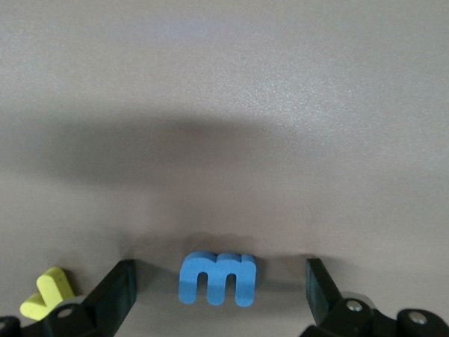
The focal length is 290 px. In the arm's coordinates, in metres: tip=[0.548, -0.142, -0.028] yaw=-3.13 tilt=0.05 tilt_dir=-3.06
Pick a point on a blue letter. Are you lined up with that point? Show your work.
Blue letter: at (223, 265)
Where the gripper would land: (221, 264)
Gap right in the image ≈ 0.001 m
Gap up in the image ≈ 0.013 m
Image right, in the arm's axes = (cos(yaw), sin(yaw)) = (cos(-3.13), sin(-3.13)) = (-1.000, -0.012)
Image up, in the arm's axes = (-sin(yaw), cos(yaw)) = (0.012, -1.000)
Move = gap right * image right + gap up * image up = 0.001 * (-1.000, -0.012) + 0.013 * (0.012, -1.000) = (-0.001, -0.013) m
Target = tip + move = (0.548, -0.142) + (-0.001, -0.013) = (0.547, -0.155) m
Length of the move = sqrt((-0.001)^2 + (-0.013)^2) = 0.013 m
Lined up (within 0.02 m)? 0.013 < 0.02, so yes
